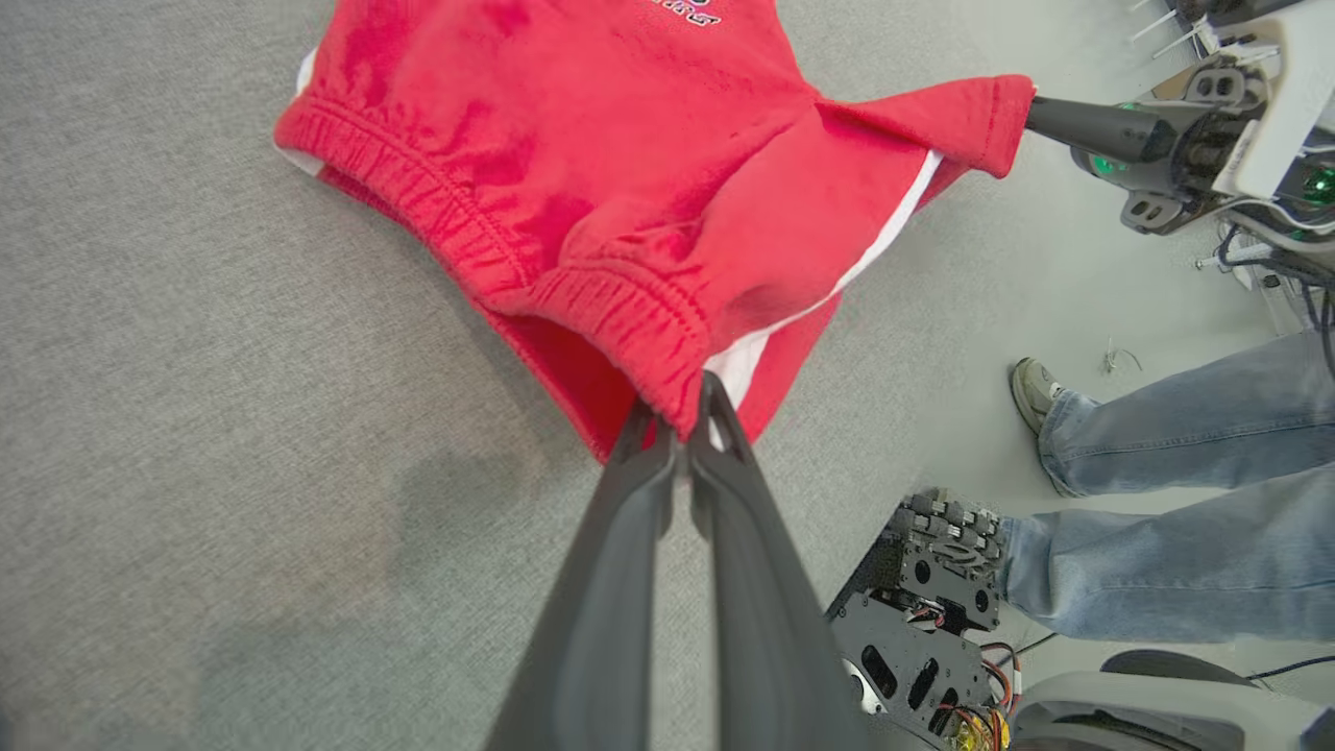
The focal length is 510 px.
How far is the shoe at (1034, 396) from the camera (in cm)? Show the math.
True span ≈ 10.8 cm
Endpoints: (1011, 370), (1050, 413)
Span in the image = √((1050 − 1011)² + (413 − 370)²) = 58 px
Depth = focal length × true span / span in the image = 510 × 10.8 / 58 = 95.0 cm
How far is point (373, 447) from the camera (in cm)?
17.2
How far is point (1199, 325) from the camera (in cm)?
147.7
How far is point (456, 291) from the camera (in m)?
0.196
